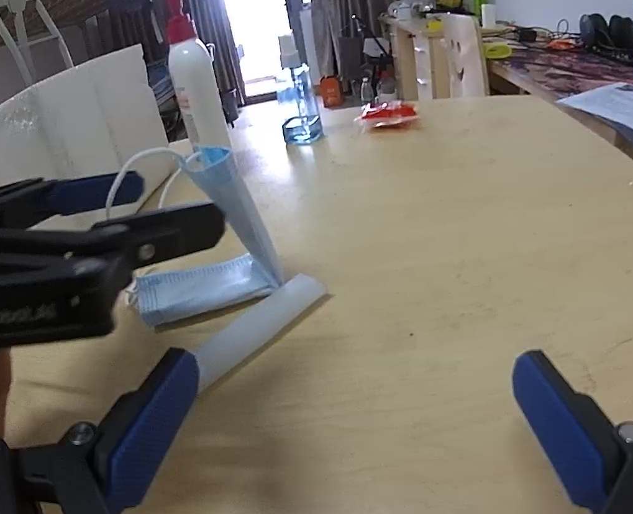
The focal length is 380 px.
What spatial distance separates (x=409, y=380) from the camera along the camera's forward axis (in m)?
0.16

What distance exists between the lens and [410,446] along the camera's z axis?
0.14m

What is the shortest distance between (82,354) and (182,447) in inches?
4.36

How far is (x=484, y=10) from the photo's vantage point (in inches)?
50.96

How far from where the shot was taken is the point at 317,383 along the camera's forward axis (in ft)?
0.56

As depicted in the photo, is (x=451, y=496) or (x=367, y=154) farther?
(x=367, y=154)

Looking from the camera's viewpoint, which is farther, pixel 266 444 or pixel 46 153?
pixel 46 153

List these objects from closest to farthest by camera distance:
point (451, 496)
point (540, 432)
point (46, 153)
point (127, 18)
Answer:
point (540, 432), point (451, 496), point (46, 153), point (127, 18)

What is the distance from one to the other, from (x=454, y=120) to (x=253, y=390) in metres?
0.38

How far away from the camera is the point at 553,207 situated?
241mm

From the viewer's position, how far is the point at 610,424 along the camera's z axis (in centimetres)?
6.3

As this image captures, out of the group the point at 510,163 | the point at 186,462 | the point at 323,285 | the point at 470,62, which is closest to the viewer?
the point at 186,462

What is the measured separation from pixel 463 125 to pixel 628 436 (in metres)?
0.40

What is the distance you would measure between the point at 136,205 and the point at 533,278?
35.9 centimetres

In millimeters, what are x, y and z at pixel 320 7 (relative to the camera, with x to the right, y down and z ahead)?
(-19, -2241, 2899)

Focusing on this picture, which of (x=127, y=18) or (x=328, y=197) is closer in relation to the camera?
(x=328, y=197)

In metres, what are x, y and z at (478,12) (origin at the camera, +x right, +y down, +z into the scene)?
(0.936, -1.475, 1.787)

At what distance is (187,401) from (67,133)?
10.49 inches

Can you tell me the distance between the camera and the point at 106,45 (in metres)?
3.08

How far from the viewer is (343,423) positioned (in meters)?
0.15

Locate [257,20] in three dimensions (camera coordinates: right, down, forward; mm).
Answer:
(-627, -2276, 3150)

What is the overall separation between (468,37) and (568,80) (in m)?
0.29

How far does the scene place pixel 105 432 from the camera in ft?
0.23
